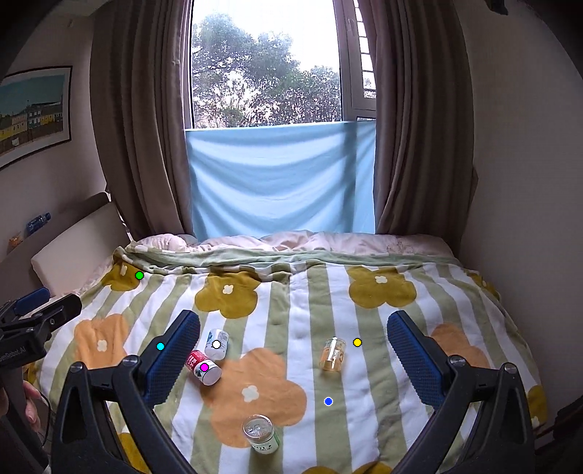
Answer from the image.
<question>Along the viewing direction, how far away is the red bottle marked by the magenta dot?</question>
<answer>About 47.8 cm</answer>
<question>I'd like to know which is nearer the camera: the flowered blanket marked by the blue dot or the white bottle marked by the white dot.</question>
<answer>The flowered blanket</answer>
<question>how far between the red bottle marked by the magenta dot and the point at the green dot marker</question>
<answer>About 60.4 cm</answer>
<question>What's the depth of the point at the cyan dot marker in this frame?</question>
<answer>About 7.5 cm</answer>
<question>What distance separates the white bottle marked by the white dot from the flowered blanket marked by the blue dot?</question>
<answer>About 33.4 cm</answer>
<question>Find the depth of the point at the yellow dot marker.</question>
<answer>About 59.5 cm</answer>
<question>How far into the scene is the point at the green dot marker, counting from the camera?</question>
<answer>About 82.7 cm</answer>
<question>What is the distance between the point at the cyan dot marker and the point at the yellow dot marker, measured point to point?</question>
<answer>About 62.3 cm</answer>
